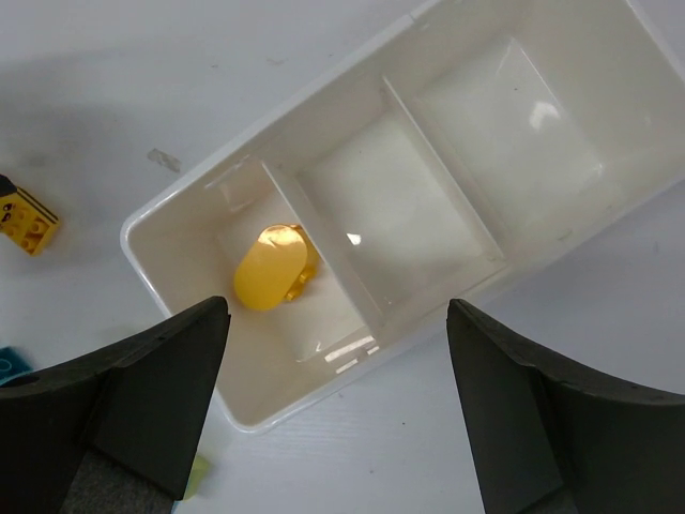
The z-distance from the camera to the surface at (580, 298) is 288 mm.
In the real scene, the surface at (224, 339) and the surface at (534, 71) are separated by 270 mm, point to point.
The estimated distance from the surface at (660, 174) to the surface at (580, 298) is 108 mm.
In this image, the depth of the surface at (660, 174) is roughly 207 mm.
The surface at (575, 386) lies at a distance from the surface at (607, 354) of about 259 mm.
